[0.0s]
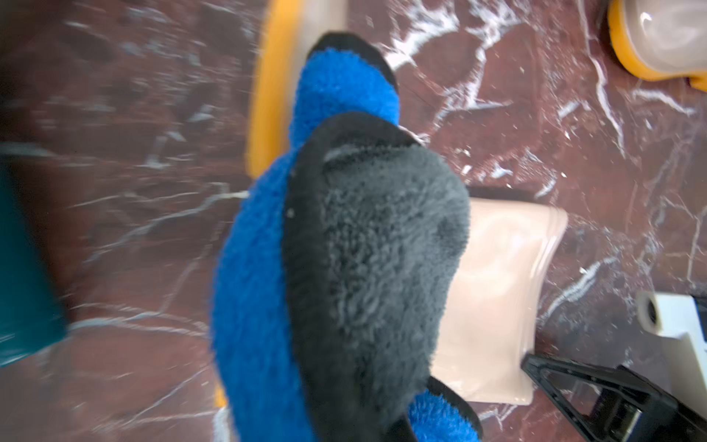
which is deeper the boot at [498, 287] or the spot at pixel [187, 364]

boot at [498, 287]

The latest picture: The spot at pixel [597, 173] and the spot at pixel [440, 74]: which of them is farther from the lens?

spot at pixel [597, 173]

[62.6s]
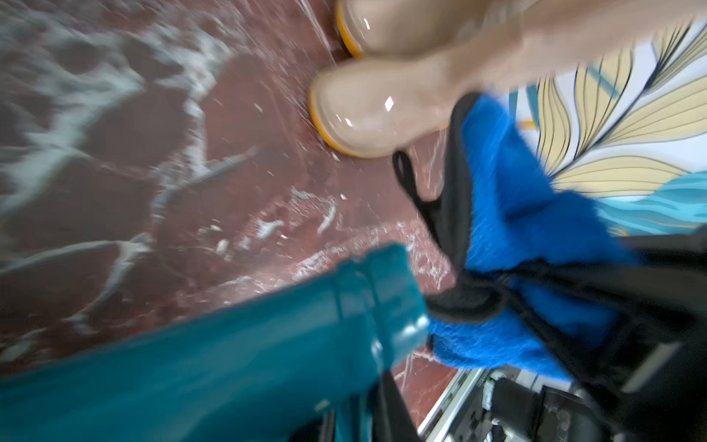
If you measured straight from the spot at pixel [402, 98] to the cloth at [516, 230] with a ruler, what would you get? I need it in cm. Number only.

17.0

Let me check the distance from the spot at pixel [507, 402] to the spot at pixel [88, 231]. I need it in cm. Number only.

50.9

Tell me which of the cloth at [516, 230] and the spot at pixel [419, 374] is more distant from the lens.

spot at pixel [419, 374]

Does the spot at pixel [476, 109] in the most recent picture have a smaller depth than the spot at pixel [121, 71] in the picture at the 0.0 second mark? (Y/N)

Y

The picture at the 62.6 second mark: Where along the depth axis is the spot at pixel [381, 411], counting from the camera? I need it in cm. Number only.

6.7

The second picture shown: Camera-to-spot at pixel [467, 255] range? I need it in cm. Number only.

11.3

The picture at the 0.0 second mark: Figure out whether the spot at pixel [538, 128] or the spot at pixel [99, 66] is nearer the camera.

spot at pixel [99, 66]

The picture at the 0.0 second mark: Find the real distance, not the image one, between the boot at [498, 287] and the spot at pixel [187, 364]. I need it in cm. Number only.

26.1

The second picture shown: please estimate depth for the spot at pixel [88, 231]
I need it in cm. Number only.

16.1

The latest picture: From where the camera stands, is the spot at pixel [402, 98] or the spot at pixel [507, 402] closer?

spot at pixel [402, 98]

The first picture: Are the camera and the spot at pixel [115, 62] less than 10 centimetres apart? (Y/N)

N

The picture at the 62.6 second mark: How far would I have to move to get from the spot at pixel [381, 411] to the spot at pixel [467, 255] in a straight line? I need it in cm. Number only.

7.3

